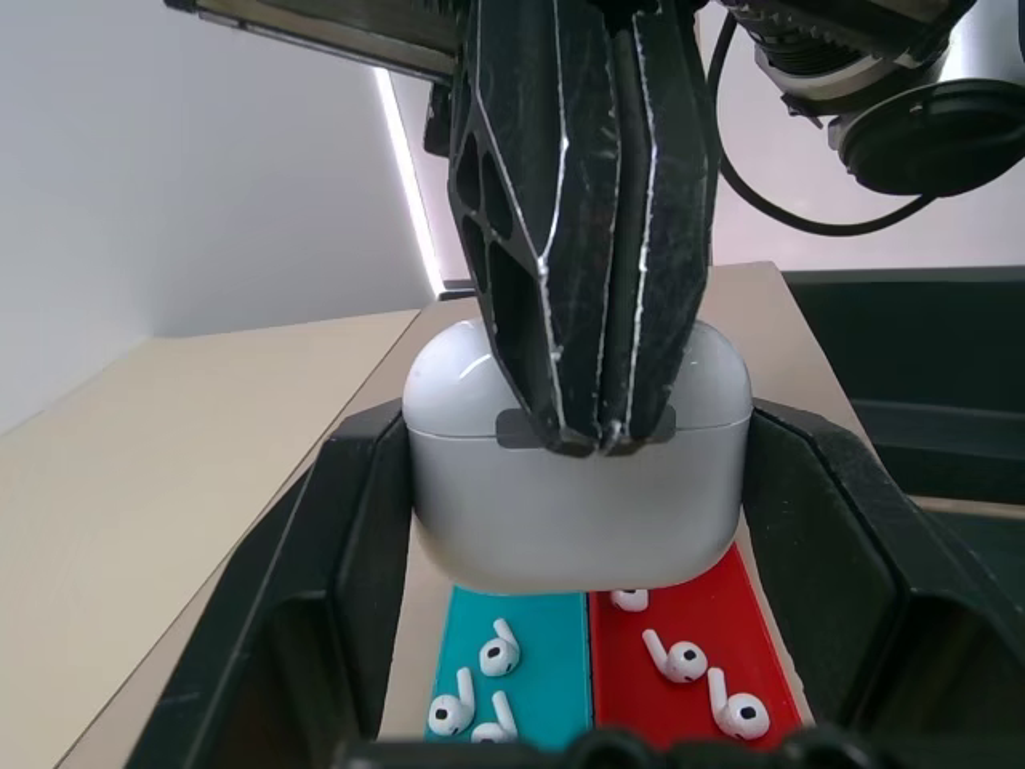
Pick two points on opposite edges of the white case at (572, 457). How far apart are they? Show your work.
True size ≈ 4.8 cm
Endpoints: (413, 455), (744, 460)
Apparent size = √((744 - 413)² + (460 - 455)²) = 331 px
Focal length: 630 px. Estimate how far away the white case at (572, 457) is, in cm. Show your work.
Depth = focal length · true size / apparent size = 630 · 4.8 / 331 = 9.1 cm
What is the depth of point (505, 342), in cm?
7.4
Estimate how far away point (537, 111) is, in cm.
6.7
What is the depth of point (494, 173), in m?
0.071
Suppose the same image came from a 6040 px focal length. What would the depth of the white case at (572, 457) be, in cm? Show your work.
Depth = focal length · true size / apparent size = 6040 · 4.8 / 331 = 87.6 cm
